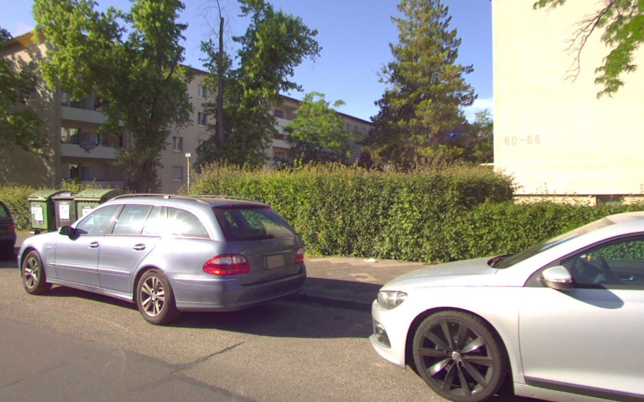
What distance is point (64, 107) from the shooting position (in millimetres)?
34657

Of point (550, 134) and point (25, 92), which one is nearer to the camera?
point (550, 134)

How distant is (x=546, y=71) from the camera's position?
16.5m

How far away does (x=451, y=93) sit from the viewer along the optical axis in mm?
27680

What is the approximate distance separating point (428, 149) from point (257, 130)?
10.6 m

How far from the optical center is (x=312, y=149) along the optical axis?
118ft

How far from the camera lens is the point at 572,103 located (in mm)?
16097

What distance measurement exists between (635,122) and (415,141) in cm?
1426

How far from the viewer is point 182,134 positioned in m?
42.8

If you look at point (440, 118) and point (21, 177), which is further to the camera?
point (21, 177)

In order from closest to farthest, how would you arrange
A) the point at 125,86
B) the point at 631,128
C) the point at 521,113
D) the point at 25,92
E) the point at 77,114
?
the point at 631,128, the point at 521,113, the point at 125,86, the point at 25,92, the point at 77,114

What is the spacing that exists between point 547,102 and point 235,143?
18.0 m

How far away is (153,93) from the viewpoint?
26919 mm

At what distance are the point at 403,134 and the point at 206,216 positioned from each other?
24.1m

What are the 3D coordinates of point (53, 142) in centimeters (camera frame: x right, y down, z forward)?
(-1985, -419, 3191)

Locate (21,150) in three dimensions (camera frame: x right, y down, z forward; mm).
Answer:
(-20112, -3251, 28753)

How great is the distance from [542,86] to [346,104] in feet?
75.0

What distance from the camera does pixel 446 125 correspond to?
25.9 metres

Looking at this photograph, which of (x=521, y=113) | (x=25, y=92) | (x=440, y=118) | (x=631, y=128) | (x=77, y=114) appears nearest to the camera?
(x=631, y=128)

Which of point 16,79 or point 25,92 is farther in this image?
point 25,92

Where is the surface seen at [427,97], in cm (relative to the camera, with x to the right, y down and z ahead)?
(668, -643, 2893)

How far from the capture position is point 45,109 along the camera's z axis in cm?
3232

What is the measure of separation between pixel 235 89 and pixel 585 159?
66.9ft
